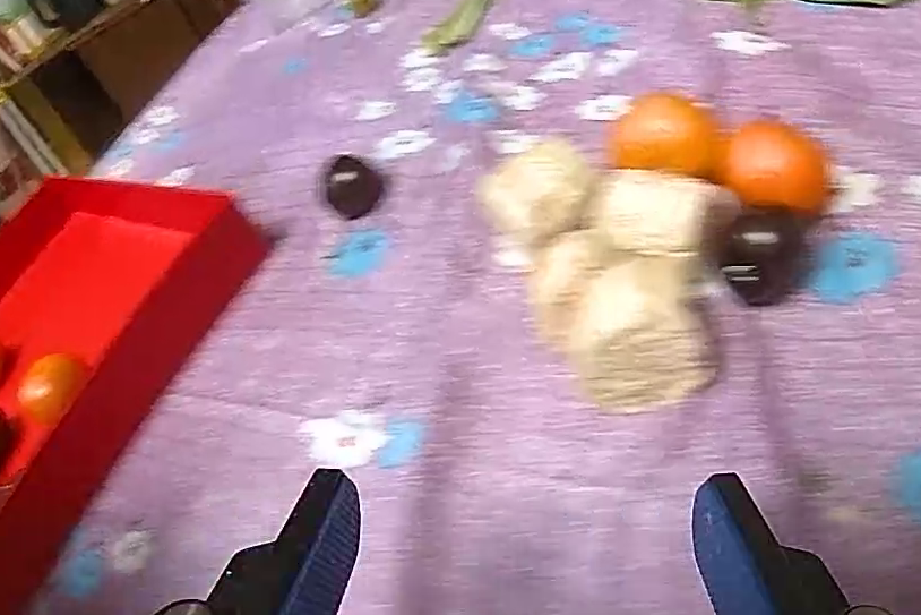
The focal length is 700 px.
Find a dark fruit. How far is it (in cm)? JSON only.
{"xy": [762, 249], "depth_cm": 16.9}
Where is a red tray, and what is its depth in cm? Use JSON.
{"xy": [114, 274], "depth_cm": 32.9}
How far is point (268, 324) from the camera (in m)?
0.259
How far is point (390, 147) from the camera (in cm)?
31.0
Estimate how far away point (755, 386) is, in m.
0.167
